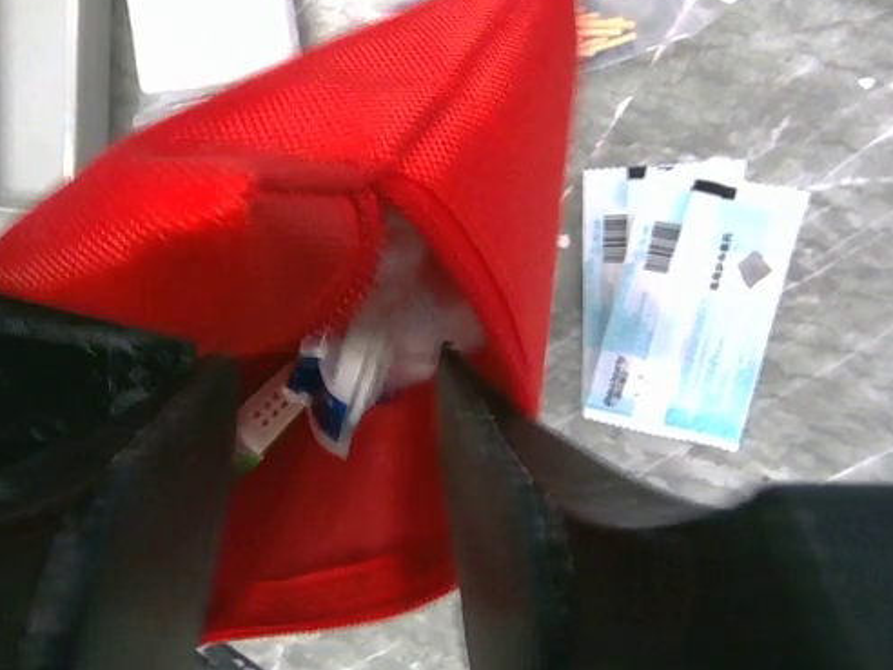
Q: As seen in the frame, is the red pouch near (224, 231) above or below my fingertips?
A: Above
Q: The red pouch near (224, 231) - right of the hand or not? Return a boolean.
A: False
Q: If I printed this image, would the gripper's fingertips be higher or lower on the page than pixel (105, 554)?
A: Higher
